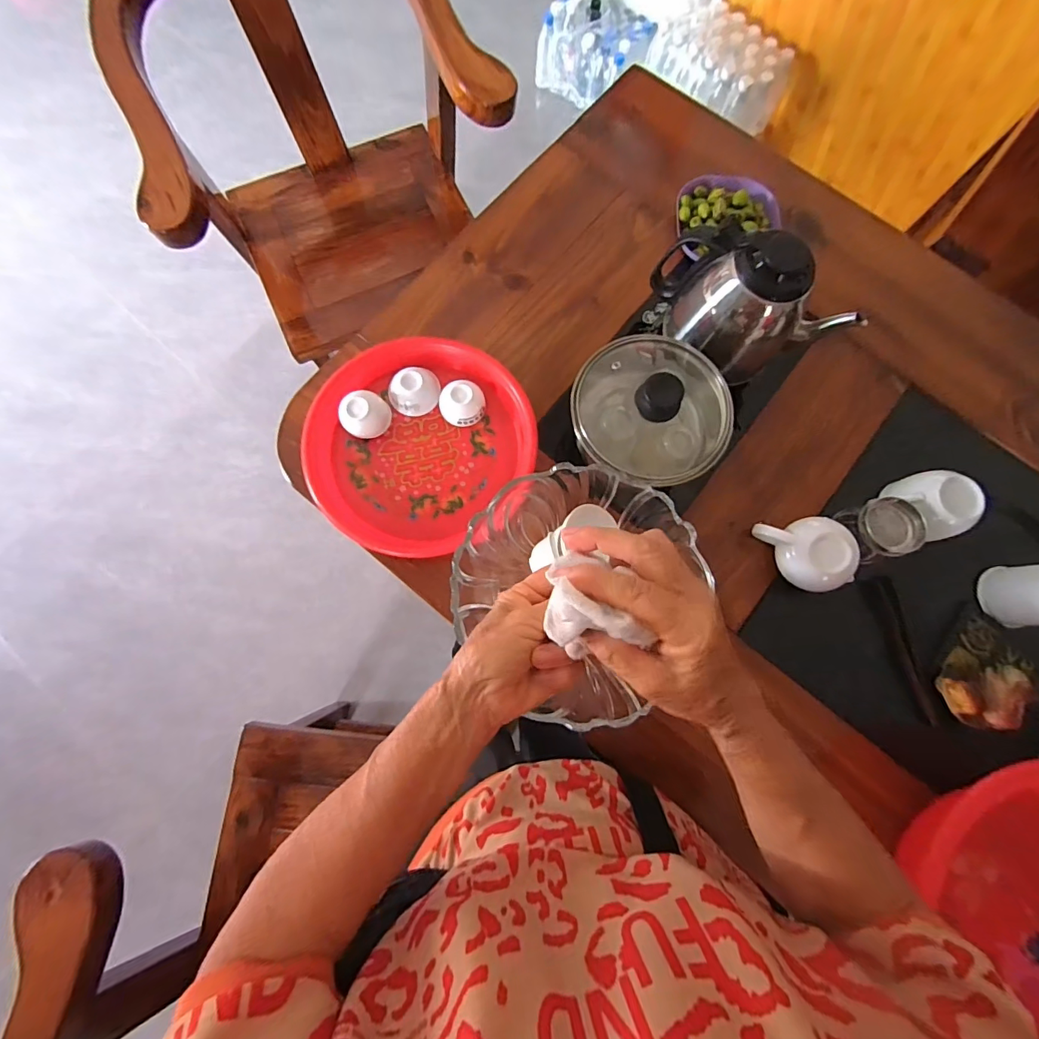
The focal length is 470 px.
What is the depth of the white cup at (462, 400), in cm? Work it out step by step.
Endpoints: (461, 379), (461, 427)
Physical size ≈ 5.6 cm
Size in pixels = 427 - 379 = 48 px
Depth = focal length × physical size / size in pixels = 470 × 5.6 / 48 = 54.8 cm
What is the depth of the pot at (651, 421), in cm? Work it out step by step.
Endpoints: (569, 409), (733, 409)
Physical size ≈ 17.6 cm
Size in pixels = 733 - 569 = 164 px
Depth = focal length × physical size / size in pixels = 470 × 17.6 / 164 = 50.4 cm
